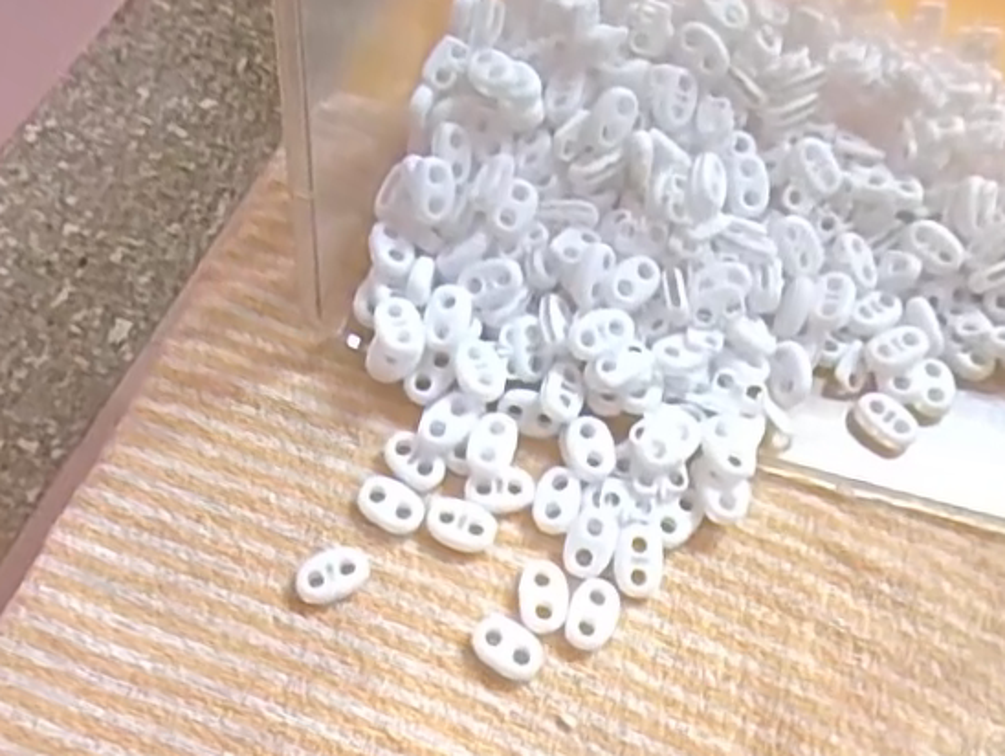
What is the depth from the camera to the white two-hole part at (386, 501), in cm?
33.1
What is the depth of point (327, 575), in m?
0.318
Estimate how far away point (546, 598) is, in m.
0.315
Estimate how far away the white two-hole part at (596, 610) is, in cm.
31.6
